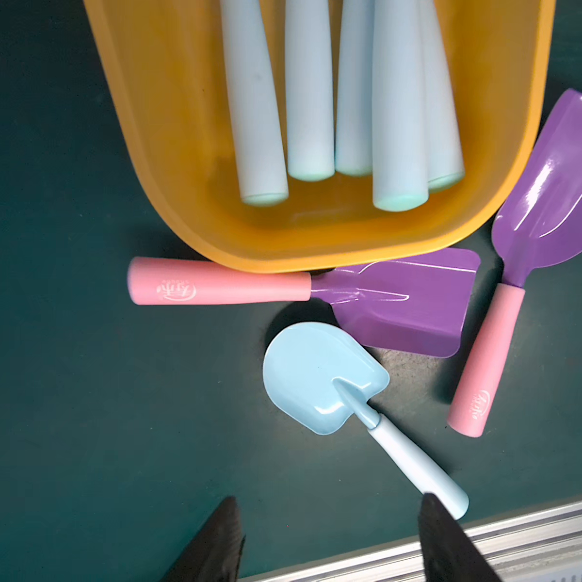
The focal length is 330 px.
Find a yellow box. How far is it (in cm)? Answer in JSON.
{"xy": [159, 39], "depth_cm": 14.8}
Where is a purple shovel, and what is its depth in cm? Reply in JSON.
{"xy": [398, 301], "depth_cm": 21.8}
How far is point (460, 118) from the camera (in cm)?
17.2
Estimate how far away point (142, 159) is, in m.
0.127
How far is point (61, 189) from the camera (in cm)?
18.8
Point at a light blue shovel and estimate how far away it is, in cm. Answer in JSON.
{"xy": [324, 377], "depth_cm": 23.5}
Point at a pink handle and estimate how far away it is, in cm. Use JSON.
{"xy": [482, 370], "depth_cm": 23.1}
